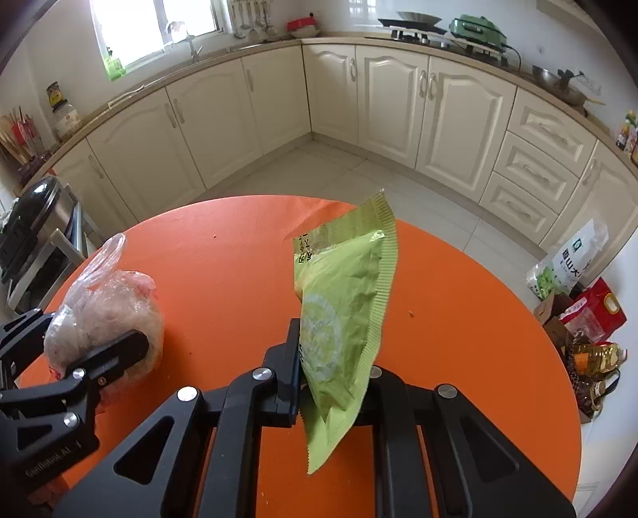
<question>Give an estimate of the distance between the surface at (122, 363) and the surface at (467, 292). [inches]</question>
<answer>8.1</answer>
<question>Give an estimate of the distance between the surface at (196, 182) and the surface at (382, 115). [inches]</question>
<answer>42.9</answer>
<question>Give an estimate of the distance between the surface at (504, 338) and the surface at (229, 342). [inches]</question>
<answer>6.7</answer>
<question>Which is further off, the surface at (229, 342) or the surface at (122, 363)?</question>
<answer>surface at (229, 342)</answer>
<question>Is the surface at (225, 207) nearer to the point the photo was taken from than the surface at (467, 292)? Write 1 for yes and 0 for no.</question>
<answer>0</answer>
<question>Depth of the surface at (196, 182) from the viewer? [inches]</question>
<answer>48.0</answer>
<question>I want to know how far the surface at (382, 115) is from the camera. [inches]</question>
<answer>44.5</answer>
